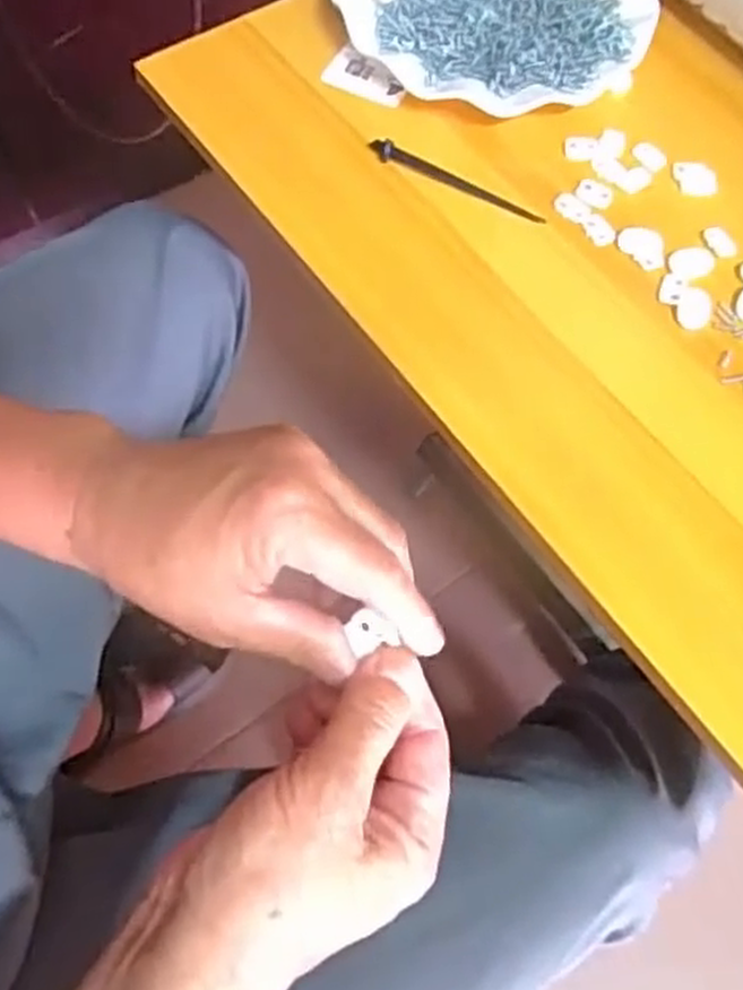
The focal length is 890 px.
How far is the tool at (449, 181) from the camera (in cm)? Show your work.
Opposite edges: (370, 141), (536, 224)
Actual span across the view: about 10.1 cm
Apparent span = sqrt((536 - 370)^2 + (224 - 141)^2) = 186 px
Depth = focal length * actual span / apparent span = 890 * 10.1 / 186 = 48.3 cm
